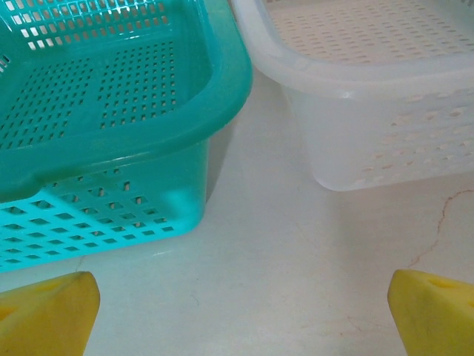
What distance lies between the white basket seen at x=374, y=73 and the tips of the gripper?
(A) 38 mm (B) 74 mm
B
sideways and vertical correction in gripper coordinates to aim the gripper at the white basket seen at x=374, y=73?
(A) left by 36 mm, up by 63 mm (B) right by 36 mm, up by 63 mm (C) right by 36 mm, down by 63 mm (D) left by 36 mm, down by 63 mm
B
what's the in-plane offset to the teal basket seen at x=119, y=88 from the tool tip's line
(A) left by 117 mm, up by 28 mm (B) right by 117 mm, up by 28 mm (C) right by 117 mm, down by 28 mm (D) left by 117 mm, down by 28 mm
A
